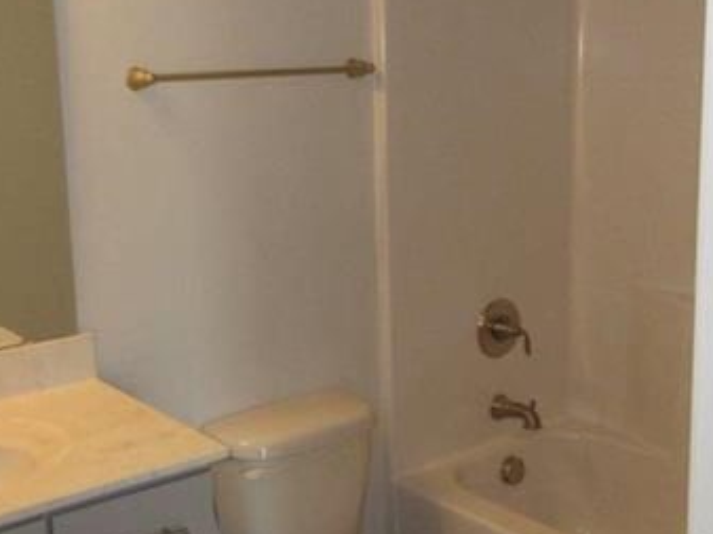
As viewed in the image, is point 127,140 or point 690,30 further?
point 690,30

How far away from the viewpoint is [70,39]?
1987 millimetres

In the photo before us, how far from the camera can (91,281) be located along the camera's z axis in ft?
6.88

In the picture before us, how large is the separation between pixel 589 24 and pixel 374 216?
3.19 ft

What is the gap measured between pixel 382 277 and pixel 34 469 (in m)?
1.20

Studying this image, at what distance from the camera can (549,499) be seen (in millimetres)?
3016

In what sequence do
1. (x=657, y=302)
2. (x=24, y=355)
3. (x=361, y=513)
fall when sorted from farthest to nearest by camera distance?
(x=657, y=302)
(x=361, y=513)
(x=24, y=355)

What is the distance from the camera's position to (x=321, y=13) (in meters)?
2.40

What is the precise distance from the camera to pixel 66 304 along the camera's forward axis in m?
2.06

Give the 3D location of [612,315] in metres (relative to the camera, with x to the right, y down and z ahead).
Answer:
(0.79, 0.15, 3.07)

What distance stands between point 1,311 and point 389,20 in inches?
47.5

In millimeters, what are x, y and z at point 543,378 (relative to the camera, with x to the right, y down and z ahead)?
(585, 351, 3121)

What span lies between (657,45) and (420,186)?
0.83m

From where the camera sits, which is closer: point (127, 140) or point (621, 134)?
point (127, 140)

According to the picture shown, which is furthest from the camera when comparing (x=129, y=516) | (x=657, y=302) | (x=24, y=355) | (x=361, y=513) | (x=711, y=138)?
(x=657, y=302)

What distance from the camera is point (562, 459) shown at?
120 inches

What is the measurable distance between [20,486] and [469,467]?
1.53m

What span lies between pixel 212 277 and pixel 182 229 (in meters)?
0.15

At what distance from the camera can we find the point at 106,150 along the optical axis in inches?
81.7

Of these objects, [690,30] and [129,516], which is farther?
[690,30]

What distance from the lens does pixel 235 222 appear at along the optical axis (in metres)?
2.31

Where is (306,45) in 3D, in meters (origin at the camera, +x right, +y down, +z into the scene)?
(-0.12, -0.55, 2.38)

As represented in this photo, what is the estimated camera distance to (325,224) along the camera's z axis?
8.16 ft
